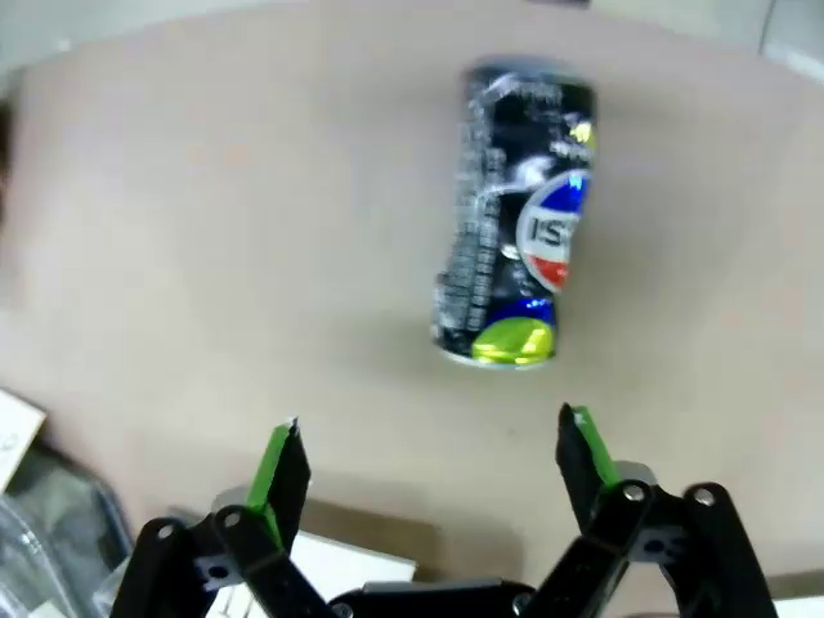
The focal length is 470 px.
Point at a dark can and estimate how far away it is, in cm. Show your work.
Pixel: (515, 277)
Endpoints: (455, 205), (579, 223)
Size in pixels = √((579 - 455)² + (223 - 205)²) = 125 px
True size ≈ 4.6 cm
Distance from the camera = focal length × true size / size in pixels = 470 × 4.6 / 125 = 17.3 cm
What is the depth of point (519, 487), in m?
0.238
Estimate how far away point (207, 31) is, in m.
0.211
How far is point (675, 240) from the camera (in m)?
0.185
